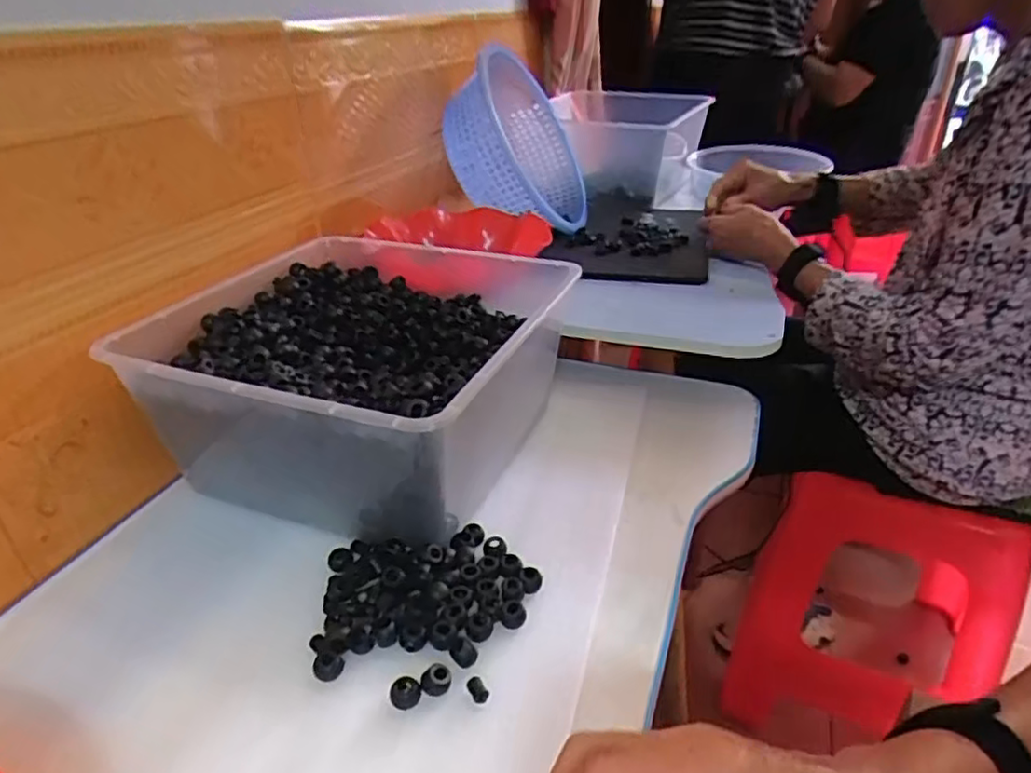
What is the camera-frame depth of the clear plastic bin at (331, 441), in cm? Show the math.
Opposite edges: (91, 355), (544, 410)
Actual size across the line of sight: about 41.1 cm
Apparent size = sqrt((544 - 91)^2 + (410 - 355)^2) = 456 px
Focal length: about 650 px
Distance = focal length * actual size / apparent size = 650 * 41.1 / 456 = 58.6 cm
